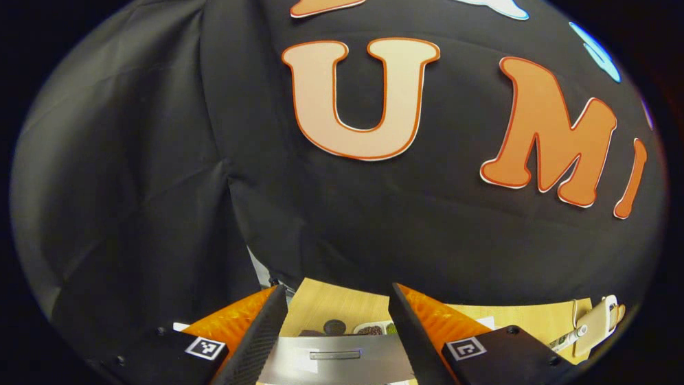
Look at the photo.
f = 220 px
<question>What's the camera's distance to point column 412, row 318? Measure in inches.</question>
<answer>About 3.8in.</answer>
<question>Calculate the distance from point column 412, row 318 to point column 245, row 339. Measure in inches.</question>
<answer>About 3.4in.</answer>
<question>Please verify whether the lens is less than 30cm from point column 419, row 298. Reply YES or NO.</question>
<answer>YES.</answer>
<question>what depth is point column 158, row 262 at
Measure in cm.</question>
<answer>About 42.1cm.</answer>
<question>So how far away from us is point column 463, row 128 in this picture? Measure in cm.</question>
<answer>About 35.2cm.</answer>
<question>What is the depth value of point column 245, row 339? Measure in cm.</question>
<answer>About 7.2cm.</answer>
